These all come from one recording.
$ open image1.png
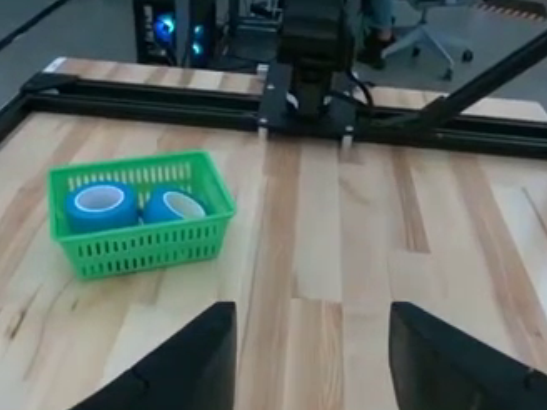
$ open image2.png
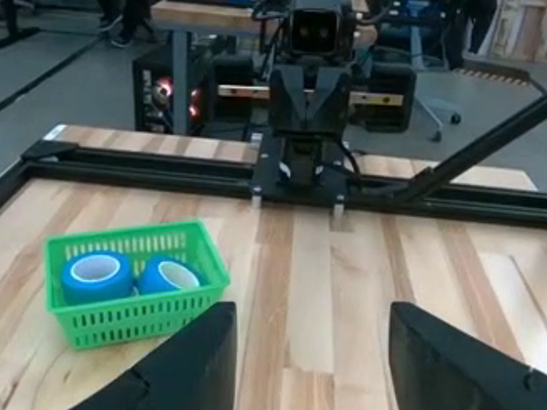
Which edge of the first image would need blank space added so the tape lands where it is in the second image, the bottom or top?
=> Top.
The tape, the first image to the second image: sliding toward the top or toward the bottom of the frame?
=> Toward the bottom.
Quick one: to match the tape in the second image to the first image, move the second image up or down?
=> Up.
